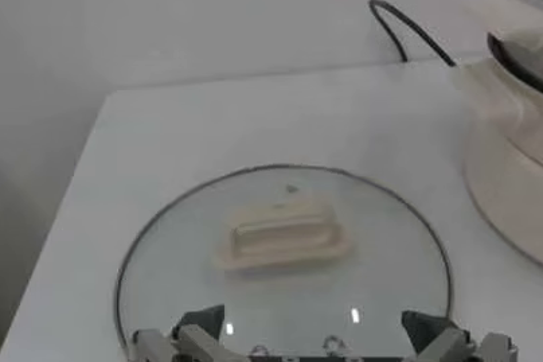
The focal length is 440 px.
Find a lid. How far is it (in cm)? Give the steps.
Location: (290, 244)
Opposite edges: (129, 253), (448, 266)
Span in pixels = √((448 − 129)² + (266 − 253)²) = 319 px
Physical span ≈ 27.5 cm
Depth = focal length × physical span ÷ span in pixels = 440 × 27.5 ÷ 319 = 37.9 cm
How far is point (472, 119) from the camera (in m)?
0.538
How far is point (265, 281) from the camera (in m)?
0.362
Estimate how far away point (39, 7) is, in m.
0.549
